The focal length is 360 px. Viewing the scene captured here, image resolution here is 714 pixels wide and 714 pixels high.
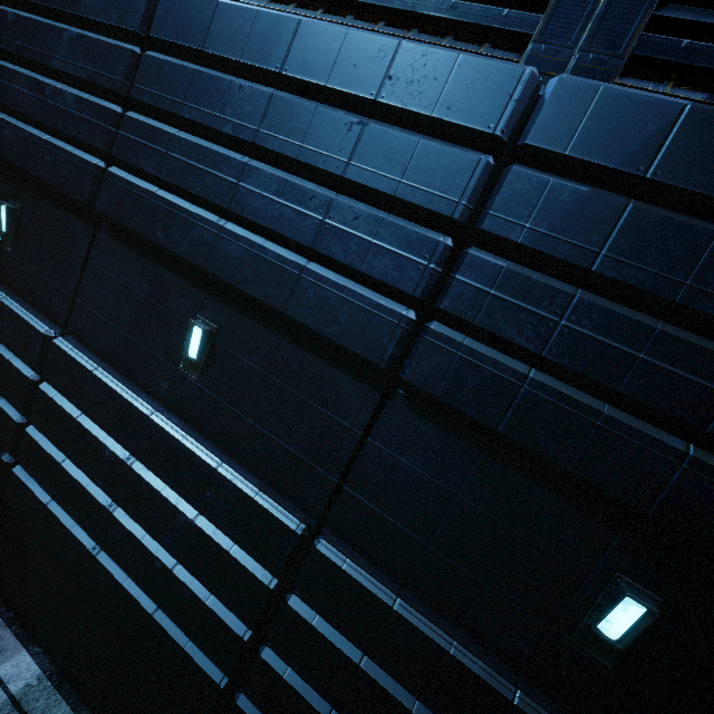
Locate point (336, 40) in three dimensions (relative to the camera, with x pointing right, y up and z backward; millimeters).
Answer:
(-258, 3949, -4457)

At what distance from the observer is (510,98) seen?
377cm

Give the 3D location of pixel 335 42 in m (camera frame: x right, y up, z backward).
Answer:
(-0.27, 3.93, -4.46)

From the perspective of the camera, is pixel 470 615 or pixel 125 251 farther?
pixel 125 251

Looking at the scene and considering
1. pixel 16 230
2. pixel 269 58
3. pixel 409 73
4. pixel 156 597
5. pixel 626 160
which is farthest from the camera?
pixel 16 230

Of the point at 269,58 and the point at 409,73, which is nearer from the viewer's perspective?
the point at 409,73

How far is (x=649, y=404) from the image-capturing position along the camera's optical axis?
11.1 feet

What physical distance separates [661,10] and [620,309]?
125 inches

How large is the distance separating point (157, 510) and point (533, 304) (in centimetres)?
611

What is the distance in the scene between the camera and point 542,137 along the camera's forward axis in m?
3.67

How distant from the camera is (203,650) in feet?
17.5

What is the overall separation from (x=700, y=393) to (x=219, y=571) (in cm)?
617

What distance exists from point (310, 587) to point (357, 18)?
777 centimetres

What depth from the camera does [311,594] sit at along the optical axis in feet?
15.4

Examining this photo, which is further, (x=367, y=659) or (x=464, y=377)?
(x=367, y=659)

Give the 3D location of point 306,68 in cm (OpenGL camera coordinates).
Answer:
(-66, 372, -461)

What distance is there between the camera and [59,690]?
6.69 meters

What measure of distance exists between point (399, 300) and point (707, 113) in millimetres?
3251

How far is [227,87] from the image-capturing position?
5055mm

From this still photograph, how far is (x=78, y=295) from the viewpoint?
258 inches

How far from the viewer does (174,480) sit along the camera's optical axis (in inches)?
216

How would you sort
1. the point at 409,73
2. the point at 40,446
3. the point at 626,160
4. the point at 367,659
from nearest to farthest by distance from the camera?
the point at 626,160
the point at 409,73
the point at 367,659
the point at 40,446

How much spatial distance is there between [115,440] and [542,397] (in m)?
6.59
